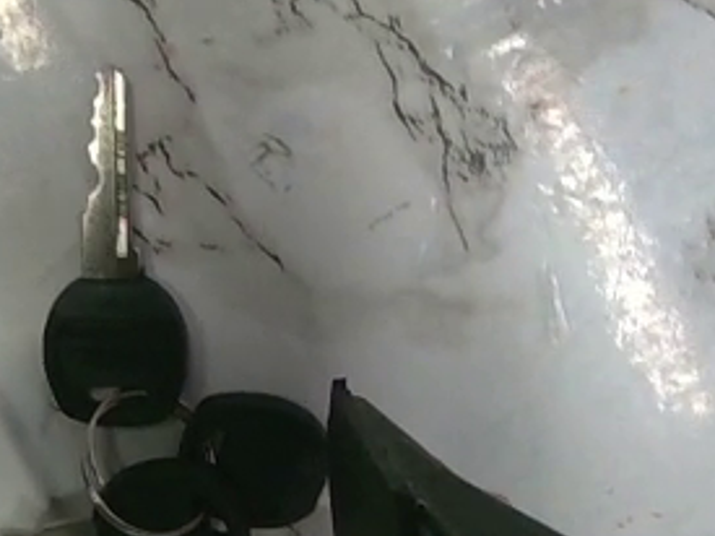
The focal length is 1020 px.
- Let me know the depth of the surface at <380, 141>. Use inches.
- Depth: 6.0 inches.
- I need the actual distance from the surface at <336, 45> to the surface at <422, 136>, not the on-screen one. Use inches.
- Straight line: 0.7 inches.
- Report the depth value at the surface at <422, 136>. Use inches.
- Depth: 6.0 inches.
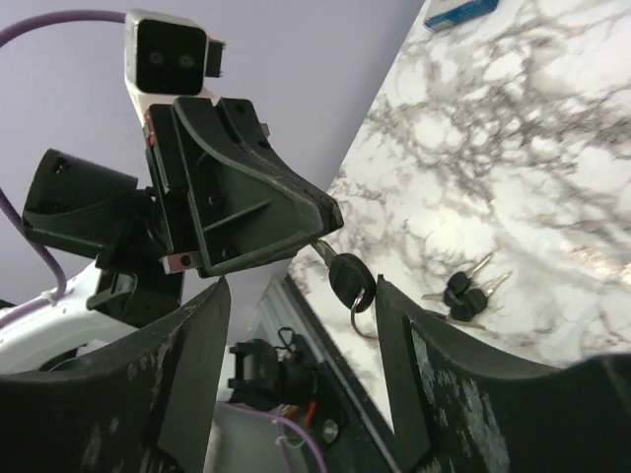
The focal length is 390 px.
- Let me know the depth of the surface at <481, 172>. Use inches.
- Depth: 18.6 inches.
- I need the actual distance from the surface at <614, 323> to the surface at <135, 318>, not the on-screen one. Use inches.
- Straight line: 15.7 inches.
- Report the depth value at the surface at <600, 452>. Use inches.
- Depth: 1.4 inches.
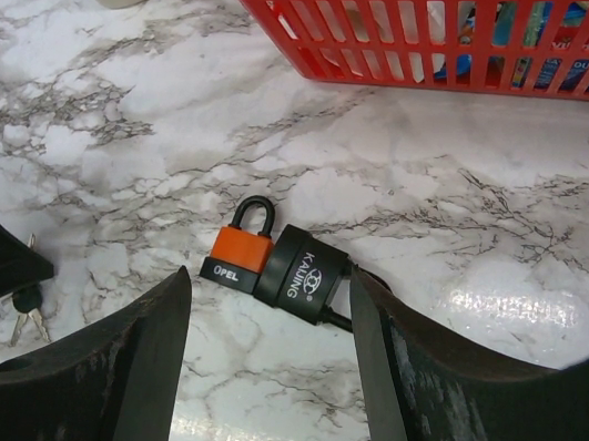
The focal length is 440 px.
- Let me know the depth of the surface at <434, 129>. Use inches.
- Depth: 12.3 inches.
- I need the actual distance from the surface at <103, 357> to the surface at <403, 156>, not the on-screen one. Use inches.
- Straight line: 10.6 inches.
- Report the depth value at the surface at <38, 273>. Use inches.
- Depth: 14.0 inches.
